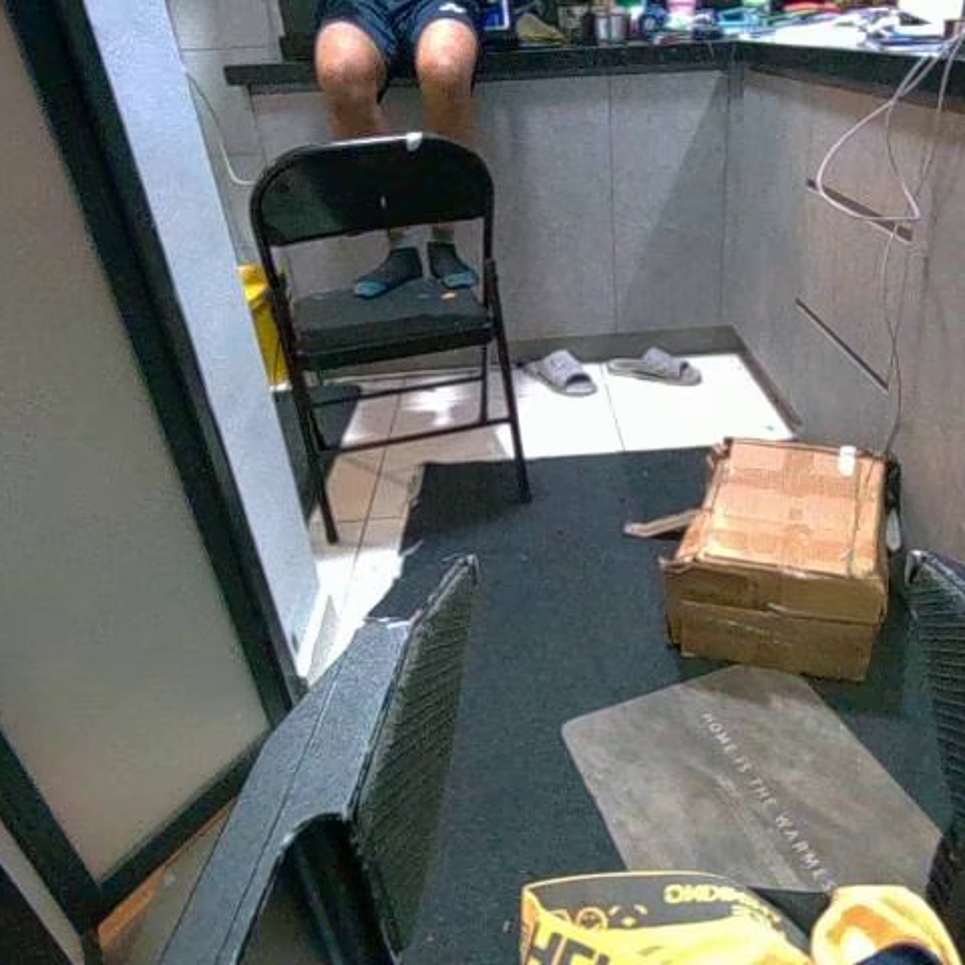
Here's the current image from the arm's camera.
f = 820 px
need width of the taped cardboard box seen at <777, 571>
26.4cm
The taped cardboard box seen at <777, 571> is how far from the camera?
105.9cm
